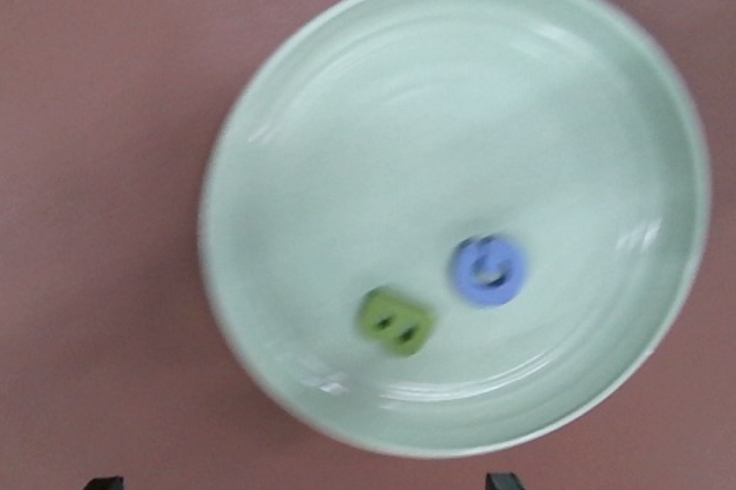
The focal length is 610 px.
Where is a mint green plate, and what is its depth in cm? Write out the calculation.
Pixel: (312, 118)
Endpoints: (223, 328), (688, 95)
Apparent size = √((688 - 223)² + (328 - 95)²) = 520 px
Real size ≈ 19.7 cm
Depth = focal length · real size / apparent size = 610 · 19.7 / 520 = 23.1 cm
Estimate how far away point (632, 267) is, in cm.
26.0
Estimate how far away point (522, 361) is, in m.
0.277
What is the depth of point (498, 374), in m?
0.278
